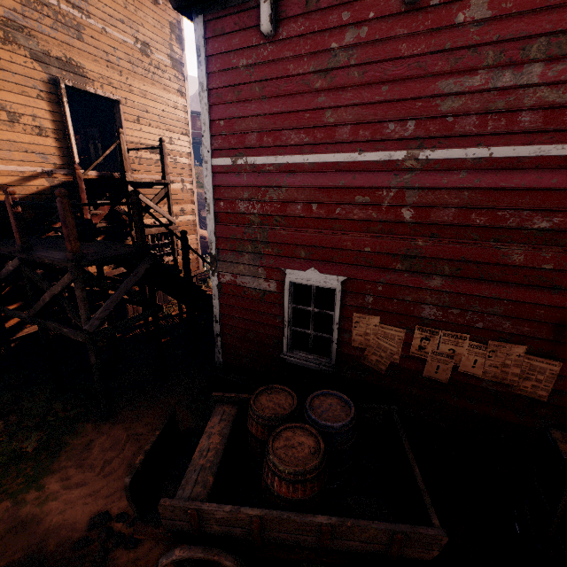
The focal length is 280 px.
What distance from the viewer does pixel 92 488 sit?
453 cm

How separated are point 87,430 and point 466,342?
22.7 feet

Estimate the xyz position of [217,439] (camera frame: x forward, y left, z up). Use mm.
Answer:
(3627, 844, -2000)

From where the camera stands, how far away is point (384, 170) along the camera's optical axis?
3678 mm

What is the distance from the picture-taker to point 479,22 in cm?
294

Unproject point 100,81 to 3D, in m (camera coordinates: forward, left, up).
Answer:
(8.34, 5.38, 5.93)

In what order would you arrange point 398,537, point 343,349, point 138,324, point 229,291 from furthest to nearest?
point 138,324 > point 229,291 > point 343,349 > point 398,537

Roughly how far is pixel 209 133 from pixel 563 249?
497cm

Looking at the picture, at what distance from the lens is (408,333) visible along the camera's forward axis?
13.5 ft

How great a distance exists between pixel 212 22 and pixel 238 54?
63 cm

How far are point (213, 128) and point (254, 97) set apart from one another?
0.85 meters

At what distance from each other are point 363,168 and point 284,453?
3.55 m

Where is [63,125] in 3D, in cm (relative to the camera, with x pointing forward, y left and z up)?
(768, 596, 428)

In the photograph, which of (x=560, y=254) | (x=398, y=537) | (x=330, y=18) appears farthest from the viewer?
(x=330, y=18)

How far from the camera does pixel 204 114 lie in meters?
4.53

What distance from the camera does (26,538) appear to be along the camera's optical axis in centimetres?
389

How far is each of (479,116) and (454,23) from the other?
98cm

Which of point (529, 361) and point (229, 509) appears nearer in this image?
point (229, 509)

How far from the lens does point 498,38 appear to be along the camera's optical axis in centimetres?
290

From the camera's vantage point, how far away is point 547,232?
316 cm

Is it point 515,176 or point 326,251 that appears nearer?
point 515,176

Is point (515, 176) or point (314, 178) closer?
point (515, 176)

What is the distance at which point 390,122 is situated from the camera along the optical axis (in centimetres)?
352
